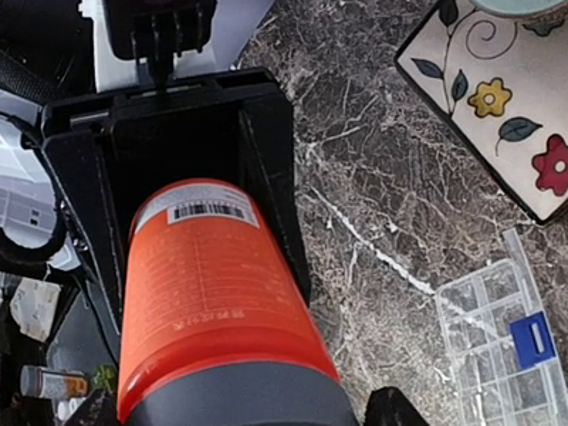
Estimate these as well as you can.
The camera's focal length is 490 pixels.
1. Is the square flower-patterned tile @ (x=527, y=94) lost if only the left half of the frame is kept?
yes
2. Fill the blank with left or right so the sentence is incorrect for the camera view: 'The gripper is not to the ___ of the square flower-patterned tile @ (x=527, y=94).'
left
